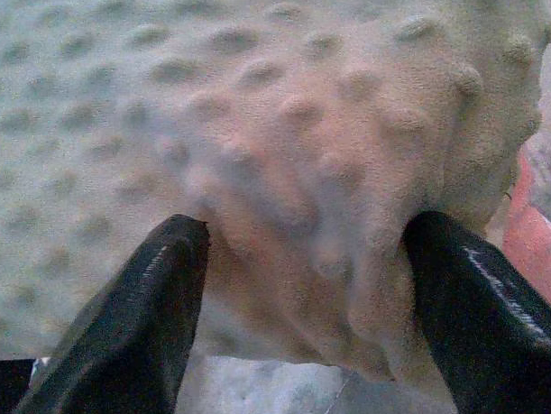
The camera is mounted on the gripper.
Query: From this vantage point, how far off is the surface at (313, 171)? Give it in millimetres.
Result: I'd say 89 millimetres.
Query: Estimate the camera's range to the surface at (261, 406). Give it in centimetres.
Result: It's roughly 46.6 centimetres from the lens.
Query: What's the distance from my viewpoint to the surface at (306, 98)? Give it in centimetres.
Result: Maybe 9.1 centimetres.
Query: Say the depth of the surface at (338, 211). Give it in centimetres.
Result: Somewhere near 8.9 centimetres.
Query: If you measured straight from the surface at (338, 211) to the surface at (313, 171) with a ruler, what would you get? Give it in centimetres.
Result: Around 1.1 centimetres, point to point.
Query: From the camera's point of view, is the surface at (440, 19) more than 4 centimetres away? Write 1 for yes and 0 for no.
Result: 1
